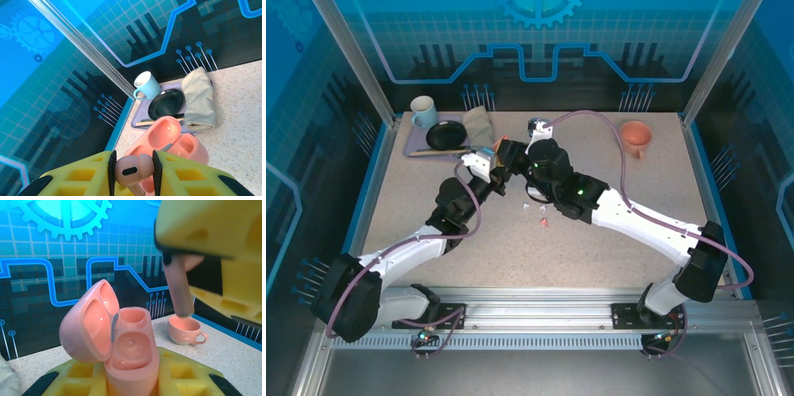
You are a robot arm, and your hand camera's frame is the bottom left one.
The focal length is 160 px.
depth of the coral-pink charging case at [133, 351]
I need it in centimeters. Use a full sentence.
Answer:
From where the picture was taken, the coral-pink charging case at [133, 351] is about 7 cm away.
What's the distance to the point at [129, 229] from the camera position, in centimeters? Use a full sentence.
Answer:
The point at [129, 229] appears at a camera distance of 56 cm.
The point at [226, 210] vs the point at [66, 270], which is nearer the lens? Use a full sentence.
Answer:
The nearer to the camera, of the point at [226, 210] and the point at [66, 270], is the point at [226, 210].
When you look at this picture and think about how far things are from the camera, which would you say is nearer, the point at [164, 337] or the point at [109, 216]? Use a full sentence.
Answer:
The point at [164, 337] and the point at [109, 216] differ in depth, and the closer of them is the point at [109, 216].
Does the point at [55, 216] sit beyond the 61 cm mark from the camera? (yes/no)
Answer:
no
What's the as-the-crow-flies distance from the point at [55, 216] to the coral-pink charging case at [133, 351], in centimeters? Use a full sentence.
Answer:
A string stretched from the point at [55, 216] to the coral-pink charging case at [133, 351] would measure 48 cm.
